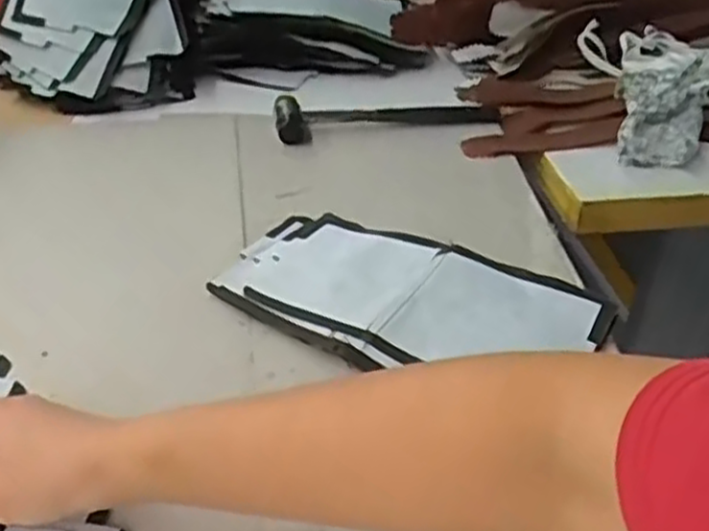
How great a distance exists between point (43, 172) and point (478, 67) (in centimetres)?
51.4

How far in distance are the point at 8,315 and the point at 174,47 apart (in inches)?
16.17

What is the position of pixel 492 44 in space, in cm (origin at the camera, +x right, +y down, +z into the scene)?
(16.7, -26.7, 93.0)

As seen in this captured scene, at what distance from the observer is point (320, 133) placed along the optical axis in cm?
79.8

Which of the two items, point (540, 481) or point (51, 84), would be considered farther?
point (51, 84)

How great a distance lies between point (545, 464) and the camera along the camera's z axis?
281 mm

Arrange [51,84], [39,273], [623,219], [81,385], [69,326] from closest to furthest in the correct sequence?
[81,385] < [69,326] < [39,273] < [623,219] < [51,84]

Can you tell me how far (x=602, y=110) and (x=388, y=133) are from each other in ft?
0.754

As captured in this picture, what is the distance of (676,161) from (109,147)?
55.8 cm

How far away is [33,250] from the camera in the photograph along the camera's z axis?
0.625 metres

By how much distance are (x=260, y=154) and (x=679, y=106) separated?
42.3 centimetres

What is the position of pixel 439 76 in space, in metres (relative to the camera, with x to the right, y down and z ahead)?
(0.106, -0.235, 0.955)

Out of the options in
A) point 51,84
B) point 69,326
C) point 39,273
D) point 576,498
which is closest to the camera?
point 576,498

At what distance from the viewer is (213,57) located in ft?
3.058

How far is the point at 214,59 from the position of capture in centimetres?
93.2

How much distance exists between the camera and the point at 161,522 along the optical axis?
0.404 metres

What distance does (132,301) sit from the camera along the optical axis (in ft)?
1.871

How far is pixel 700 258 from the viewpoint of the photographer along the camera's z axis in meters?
1.039

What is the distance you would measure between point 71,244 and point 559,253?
1.311ft

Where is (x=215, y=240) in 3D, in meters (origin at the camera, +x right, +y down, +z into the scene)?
(-0.116, -0.021, 0.643)

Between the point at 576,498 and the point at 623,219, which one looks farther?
the point at 623,219

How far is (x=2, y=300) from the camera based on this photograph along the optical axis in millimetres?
562

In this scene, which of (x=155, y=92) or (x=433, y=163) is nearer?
(x=433, y=163)
